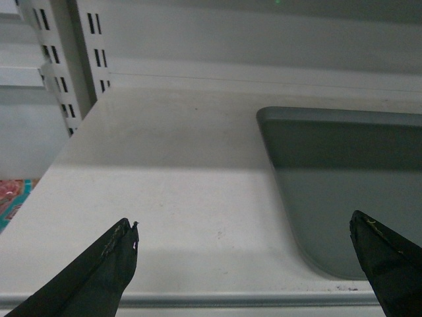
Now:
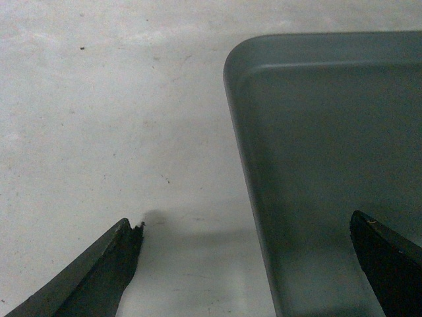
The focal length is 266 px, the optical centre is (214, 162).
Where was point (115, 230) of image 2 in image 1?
on the gripper
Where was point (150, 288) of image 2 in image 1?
[228, 170]
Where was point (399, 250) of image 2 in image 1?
on the gripper
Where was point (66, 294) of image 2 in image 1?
on the gripper
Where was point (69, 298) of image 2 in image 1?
on the gripper
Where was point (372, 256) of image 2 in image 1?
on the gripper
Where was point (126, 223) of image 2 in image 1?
on the gripper
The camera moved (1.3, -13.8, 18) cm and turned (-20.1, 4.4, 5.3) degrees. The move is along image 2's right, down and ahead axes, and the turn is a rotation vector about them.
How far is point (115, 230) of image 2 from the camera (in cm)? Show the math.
Match in image 1: it moves with the camera, so can't triangulate
Depth by eye ~ 8.5 cm
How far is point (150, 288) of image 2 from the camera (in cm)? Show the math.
Match in image 1: (228, 170)
Lens distortion: small
Without the rotation = (228, 170) rotated by (20.1, -4.4, -5.3) degrees = (204, 73)
Parallax in y = 73 - 288 = -215 px
Pixels from centre = 73 - 162 = -89 px
Depth = (focal length * move down - pixels from centre * move ahead) / parallax = (266 * (-13.8) - (-89) * 18) / (-215) = (-3670.8 - (-1602)) / (-215) = -2068.8 / (-215) = 9.6 cm
